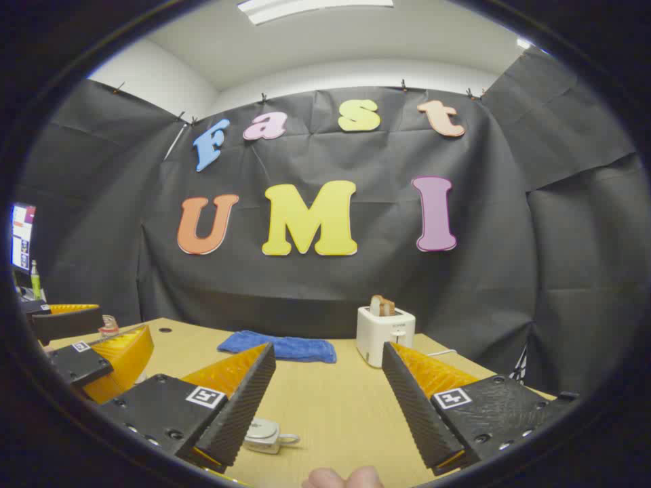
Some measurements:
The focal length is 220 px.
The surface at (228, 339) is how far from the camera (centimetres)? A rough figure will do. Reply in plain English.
Measured from the camera, the surface at (228, 339) is 60 centimetres away.
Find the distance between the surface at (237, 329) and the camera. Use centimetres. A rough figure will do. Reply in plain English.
From the viewpoint of this photo, the surface at (237, 329) is 75 centimetres away.
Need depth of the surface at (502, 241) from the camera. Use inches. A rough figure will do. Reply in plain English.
Along the camera's viewing axis, the surface at (502, 241) is 24 inches out.
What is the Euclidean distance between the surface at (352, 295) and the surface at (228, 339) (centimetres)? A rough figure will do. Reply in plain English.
The actual distance between the surface at (352, 295) and the surface at (228, 339) is close to 46 centimetres.
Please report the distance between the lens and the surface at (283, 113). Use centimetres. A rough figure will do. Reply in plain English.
Measured from the camera, the surface at (283, 113) is 94 centimetres away.
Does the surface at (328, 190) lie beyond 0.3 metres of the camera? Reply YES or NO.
YES
